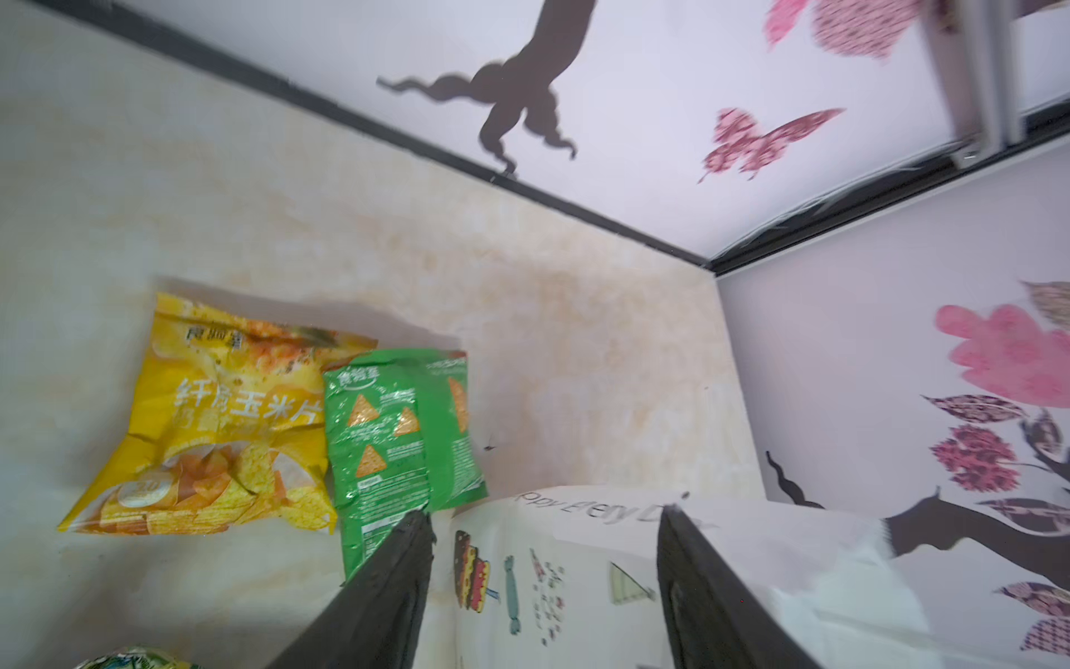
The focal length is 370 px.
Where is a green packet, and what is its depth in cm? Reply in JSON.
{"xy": [395, 396], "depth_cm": 27.3}
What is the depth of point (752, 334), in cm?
79.1
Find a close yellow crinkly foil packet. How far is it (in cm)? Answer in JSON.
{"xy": [217, 461], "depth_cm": 22.5}
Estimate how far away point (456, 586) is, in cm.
30.5
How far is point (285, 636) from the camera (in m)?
0.243
